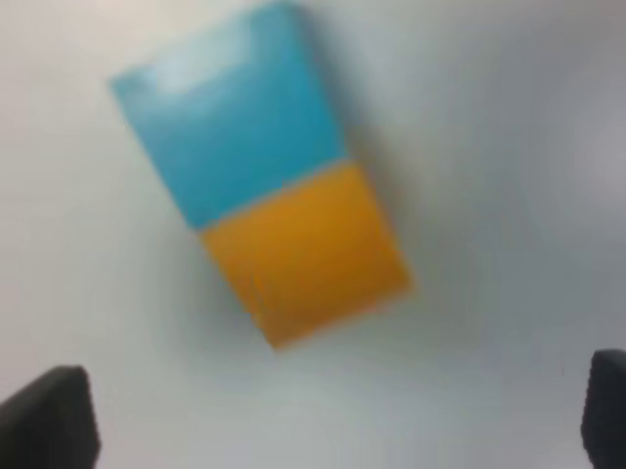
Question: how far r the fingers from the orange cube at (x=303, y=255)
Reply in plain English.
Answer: The orange cube at (x=303, y=255) sits 0.035 m from the gripper's fingertips.

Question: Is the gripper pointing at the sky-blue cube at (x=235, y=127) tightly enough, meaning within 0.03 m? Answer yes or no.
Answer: no

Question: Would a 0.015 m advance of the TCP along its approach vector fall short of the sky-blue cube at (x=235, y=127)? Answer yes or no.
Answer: yes

